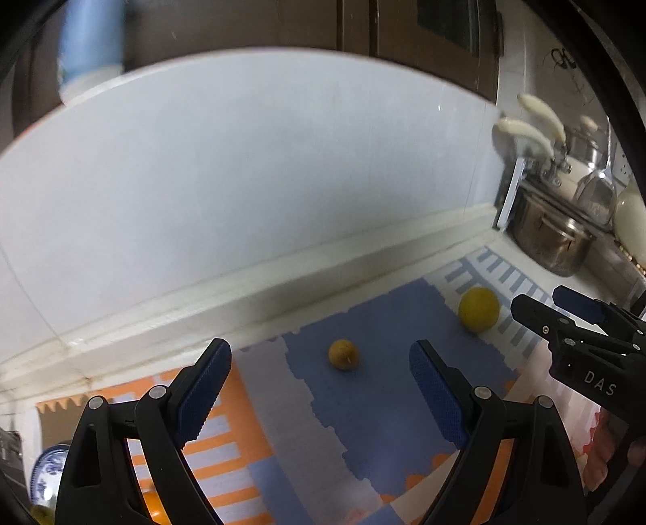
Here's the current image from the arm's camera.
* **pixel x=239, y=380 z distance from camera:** 198 mm
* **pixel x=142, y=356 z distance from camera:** 196 mm
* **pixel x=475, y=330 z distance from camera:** 222 mm
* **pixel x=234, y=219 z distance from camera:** 191 mm
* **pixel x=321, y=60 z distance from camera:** 138 mm
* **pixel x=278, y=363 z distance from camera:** 213 mm
